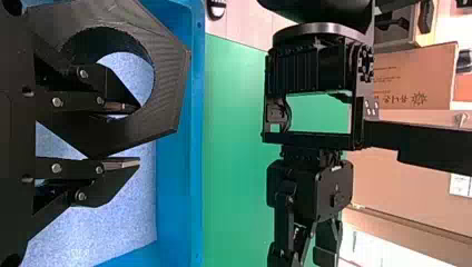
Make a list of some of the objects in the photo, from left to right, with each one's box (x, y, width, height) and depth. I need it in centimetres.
- blue plastic bin: [100, 0, 105, 267]; 34.5 cm
- brown cardboard box: [343, 109, 129, 158]; 186.7 cm
- brown cardboard box: [374, 42, 85, 68]; 193.4 cm

